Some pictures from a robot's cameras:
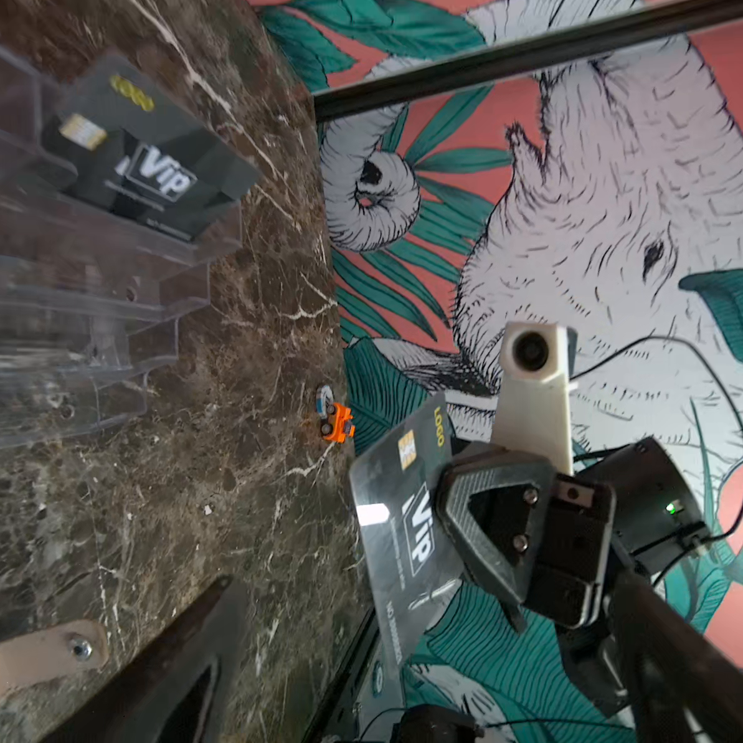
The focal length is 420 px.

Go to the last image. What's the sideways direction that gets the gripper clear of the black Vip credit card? right
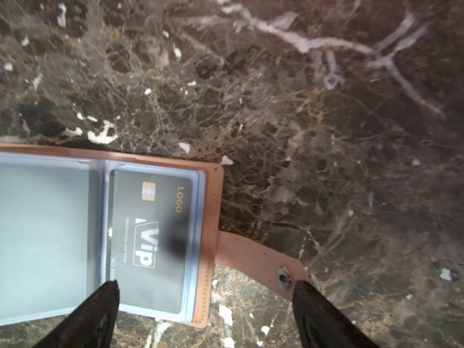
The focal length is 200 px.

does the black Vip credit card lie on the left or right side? left
